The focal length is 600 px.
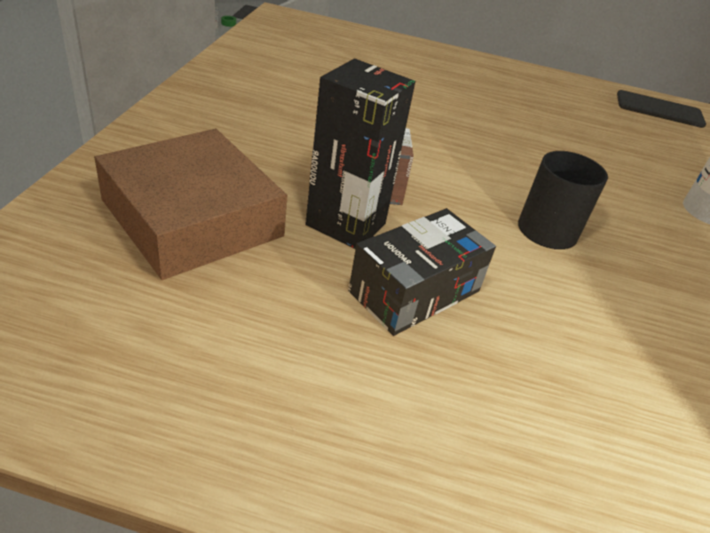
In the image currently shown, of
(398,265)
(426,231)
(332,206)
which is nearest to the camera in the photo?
(398,265)

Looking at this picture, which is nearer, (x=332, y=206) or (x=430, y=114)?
(x=332, y=206)

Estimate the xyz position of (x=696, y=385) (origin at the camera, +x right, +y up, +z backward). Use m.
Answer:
(0.350, -0.122, -0.611)

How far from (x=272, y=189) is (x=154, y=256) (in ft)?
0.481

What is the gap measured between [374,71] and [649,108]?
0.725 meters

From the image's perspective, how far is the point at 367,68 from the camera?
62.8cm

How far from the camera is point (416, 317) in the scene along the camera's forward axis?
0.612m

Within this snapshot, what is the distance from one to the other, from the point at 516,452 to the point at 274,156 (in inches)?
20.00

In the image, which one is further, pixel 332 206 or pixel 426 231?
pixel 332 206

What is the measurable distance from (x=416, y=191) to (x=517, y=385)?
0.327 m

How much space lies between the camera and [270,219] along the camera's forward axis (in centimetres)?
66.9

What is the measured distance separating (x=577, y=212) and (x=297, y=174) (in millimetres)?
361

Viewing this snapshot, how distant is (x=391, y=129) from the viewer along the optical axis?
62.2cm

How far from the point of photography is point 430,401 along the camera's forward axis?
552 mm

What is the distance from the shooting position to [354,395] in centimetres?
54.5

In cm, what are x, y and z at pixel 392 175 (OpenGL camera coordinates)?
(4.4, 10.5, -68.9)

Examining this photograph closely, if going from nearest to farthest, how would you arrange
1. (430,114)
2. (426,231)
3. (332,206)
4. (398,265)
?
(398,265) < (426,231) < (332,206) < (430,114)

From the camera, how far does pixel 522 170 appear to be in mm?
894

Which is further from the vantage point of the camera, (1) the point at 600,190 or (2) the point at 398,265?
(1) the point at 600,190

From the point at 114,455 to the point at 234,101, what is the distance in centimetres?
61.7

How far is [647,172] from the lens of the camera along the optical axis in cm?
94.1

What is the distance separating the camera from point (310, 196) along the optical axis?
69.3 centimetres

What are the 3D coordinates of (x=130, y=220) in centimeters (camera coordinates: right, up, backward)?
(-24.1, 4.9, -63.9)
